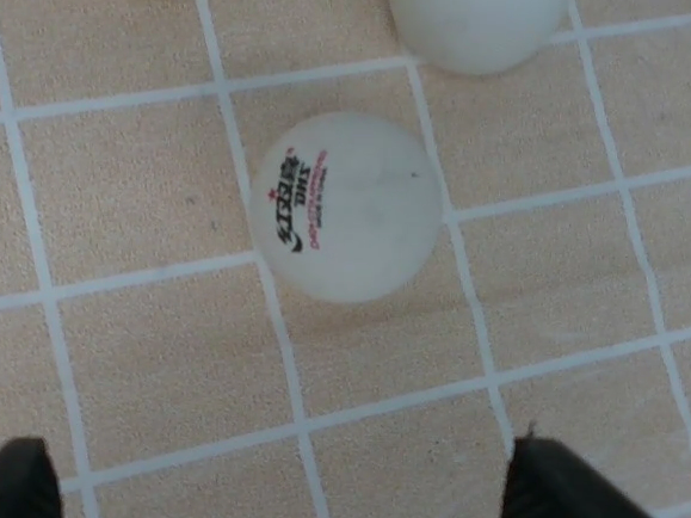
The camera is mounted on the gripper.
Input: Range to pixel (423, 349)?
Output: 0.244 m
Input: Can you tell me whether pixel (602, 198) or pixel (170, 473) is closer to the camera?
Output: pixel (170, 473)
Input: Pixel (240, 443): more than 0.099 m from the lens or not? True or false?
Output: true
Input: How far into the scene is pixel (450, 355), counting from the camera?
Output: 0.246 m
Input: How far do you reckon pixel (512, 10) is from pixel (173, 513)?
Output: 0.126 m
